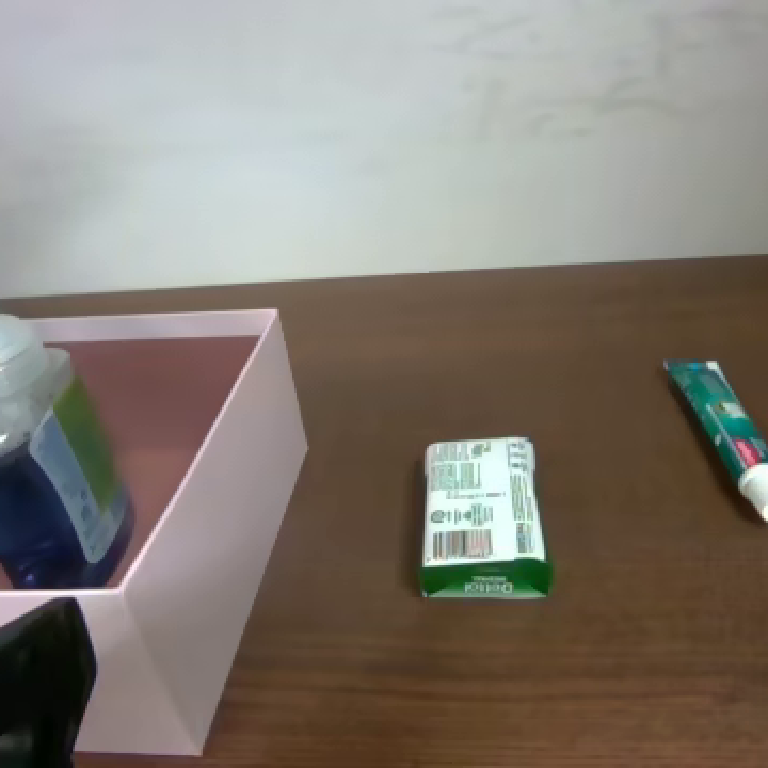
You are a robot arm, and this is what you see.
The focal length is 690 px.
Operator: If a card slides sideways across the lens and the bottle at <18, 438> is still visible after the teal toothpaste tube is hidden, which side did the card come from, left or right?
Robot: right
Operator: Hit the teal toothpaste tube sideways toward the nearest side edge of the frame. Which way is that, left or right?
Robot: right
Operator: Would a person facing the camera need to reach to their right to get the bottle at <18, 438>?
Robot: yes
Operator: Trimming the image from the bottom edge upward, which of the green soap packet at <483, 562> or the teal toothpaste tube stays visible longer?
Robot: the teal toothpaste tube
